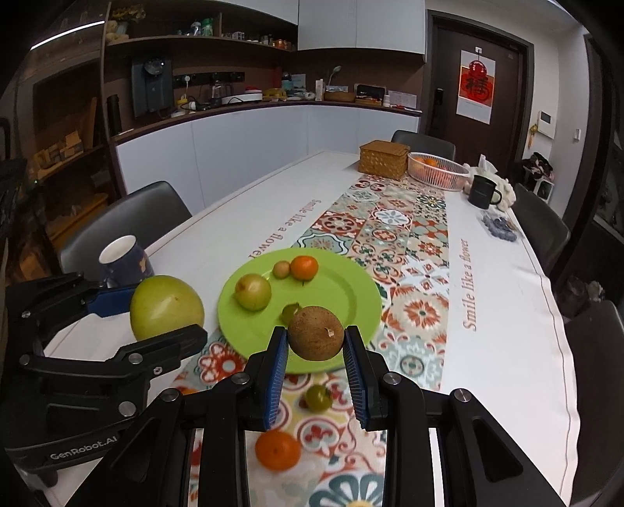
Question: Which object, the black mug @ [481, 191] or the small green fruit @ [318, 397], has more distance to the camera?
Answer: The black mug.

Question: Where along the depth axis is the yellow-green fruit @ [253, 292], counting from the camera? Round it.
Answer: 29 centimeters.

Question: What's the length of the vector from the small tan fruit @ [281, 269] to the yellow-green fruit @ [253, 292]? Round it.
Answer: 8 centimeters.

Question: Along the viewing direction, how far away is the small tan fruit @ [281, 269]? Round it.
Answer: 36 centimeters.

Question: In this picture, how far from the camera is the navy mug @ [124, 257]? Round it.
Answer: 28 centimeters.

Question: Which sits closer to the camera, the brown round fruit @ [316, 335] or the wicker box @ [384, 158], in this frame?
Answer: The brown round fruit.

